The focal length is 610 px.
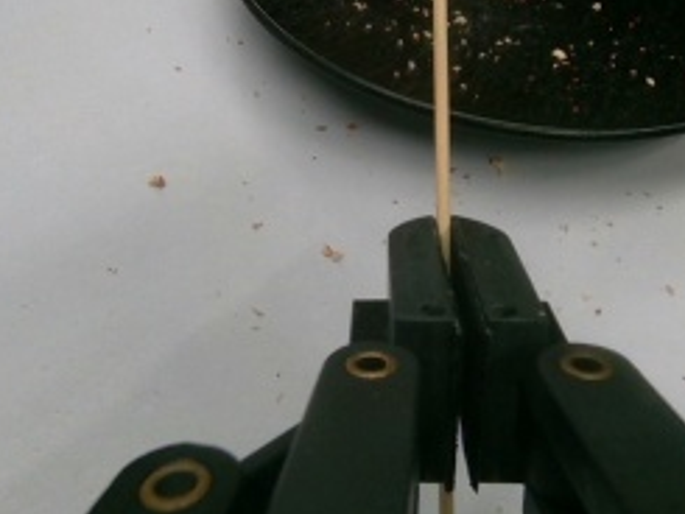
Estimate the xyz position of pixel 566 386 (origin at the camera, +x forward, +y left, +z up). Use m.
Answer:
(0.065, -0.024, -0.014)

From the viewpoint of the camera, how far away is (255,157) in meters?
0.178

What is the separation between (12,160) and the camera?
178 mm

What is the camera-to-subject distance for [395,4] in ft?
0.661

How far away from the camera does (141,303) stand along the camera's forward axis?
0.502 feet

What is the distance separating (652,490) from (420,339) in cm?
3.2

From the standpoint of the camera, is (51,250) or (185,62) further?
(185,62)

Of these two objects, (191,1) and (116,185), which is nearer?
(116,185)

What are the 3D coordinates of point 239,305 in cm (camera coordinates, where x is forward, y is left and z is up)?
(15.2, 2.5, -1.2)

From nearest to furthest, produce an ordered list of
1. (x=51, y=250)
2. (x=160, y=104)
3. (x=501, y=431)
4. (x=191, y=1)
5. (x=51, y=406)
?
(x=501, y=431) < (x=51, y=406) < (x=51, y=250) < (x=160, y=104) < (x=191, y=1)

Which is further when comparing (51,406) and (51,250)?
(51,250)

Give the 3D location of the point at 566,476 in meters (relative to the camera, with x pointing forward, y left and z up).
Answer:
(0.064, -0.024, -0.023)

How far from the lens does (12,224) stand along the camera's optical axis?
6.52 inches

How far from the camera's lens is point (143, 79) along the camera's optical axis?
196 mm

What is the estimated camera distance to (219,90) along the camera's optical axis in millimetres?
194

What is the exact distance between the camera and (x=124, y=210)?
0.552 feet

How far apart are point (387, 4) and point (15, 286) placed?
14.1cm

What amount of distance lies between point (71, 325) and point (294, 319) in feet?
0.175

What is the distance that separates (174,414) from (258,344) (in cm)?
2.4

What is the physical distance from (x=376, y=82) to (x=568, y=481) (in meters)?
0.122

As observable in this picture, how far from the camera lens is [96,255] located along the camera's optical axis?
0.527 ft

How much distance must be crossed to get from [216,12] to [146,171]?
7.5 centimetres

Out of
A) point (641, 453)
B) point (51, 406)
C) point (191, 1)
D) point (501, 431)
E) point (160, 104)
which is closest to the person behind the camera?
point (641, 453)
